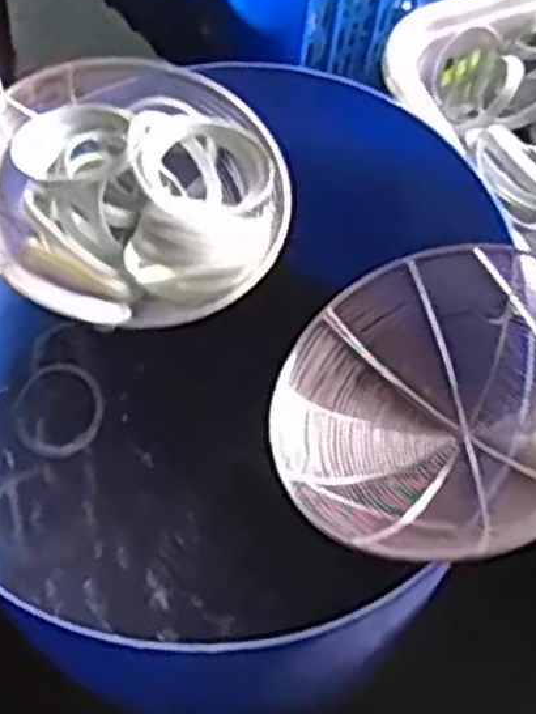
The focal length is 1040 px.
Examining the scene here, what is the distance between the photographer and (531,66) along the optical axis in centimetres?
117.2

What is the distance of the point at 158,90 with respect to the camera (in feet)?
3.205

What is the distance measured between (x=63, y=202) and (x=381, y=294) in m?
0.299

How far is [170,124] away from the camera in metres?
0.977

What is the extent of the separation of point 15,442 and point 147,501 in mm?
175

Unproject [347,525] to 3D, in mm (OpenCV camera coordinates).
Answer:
(61, 128, 845)

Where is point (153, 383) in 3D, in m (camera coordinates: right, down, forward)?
(-0.144, 0.032, 1.319)

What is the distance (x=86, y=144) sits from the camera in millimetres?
985

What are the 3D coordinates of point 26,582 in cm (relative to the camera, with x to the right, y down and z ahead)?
(-26.8, 24.6, 118.6)

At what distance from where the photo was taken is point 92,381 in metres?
1.314

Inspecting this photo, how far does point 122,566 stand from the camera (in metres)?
1.208

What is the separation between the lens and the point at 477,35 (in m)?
1.176

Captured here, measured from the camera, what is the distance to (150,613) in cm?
118.4

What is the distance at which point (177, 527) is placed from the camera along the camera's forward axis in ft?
4.043

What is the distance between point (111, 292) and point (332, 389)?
0.219 m
